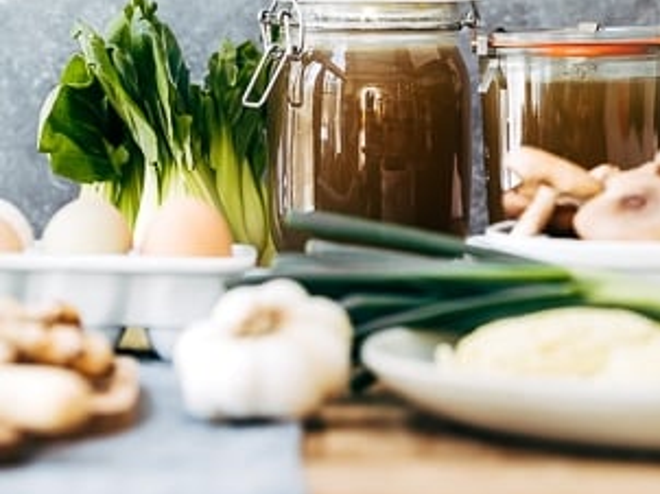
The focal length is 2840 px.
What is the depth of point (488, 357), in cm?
125.5
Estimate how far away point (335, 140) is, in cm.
157.3
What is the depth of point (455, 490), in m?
1.15
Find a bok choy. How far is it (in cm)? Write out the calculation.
Position in the image: (158, 125)
Edge pixels: (68, 62), (265, 197)
Size in pixels = sqrt((265 - 68)^2 + (197 - 62)^2) = 239 px
Actual size: about 13.8 cm
Depth = focal length * actual size / size in pixels = 2840 * 13.8 / 239 = 164.0 cm
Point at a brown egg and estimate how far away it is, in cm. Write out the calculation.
Position in the image: (186, 230)
Edge pixels: (147, 230), (230, 232)
Size in pixels = sqrt((230 - 147)^2 + (232 - 230)^2) = 83 px
Actual size: about 4.3 cm
Depth = focal length * actual size / size in pixels = 2840 * 4.3 / 83 = 147.1 cm
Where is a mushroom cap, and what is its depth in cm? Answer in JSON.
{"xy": [637, 210], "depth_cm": 142.9}
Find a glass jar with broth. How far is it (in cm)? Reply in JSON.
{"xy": [368, 95], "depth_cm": 157.0}
